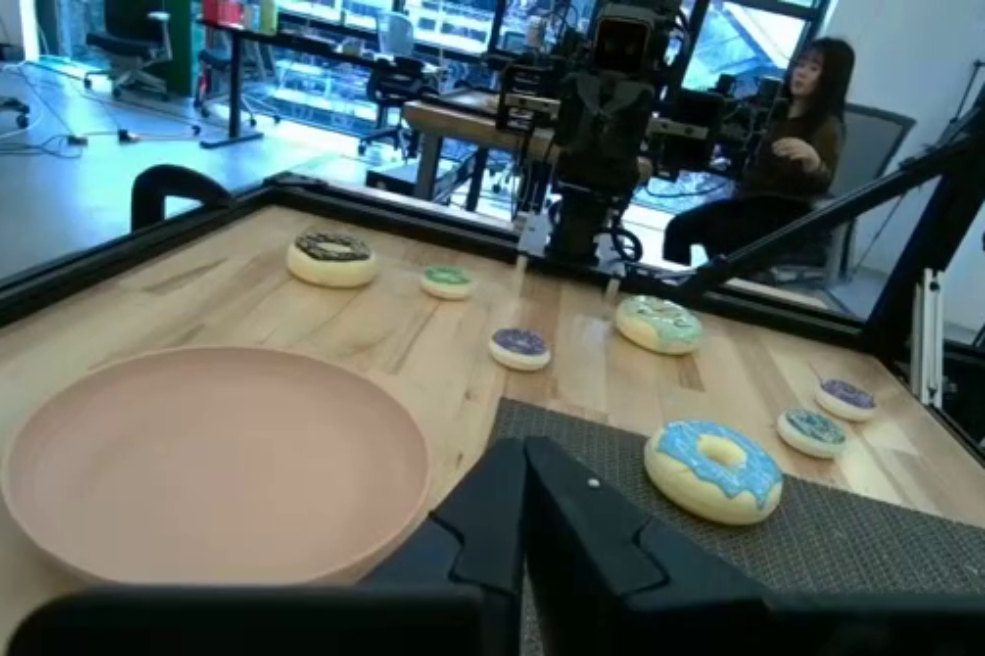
[request] Suppose the white-iced donut at column 809, row 429 is slid to the left in the camera's view while the gripper stays still. Relative to the gripper, is the white-iced donut at column 809, row 429 moving toward it or away from it?
[reply] Toward it
[request] From the camera's own point of view, is the white-iced donut at column 809, row 429 toward its right or left?
[reply] Right
[request] If the camera swivels sideways, in which direction, left or right, does the large teal donut at column 752, row 478 get centred before it is lost?
[reply] Right
[request] Suppose the large teal donut at column 752, row 478 gets flicked horizontally so it leaves the picture as soon as possible. Does it go left or right?
[reply] Right
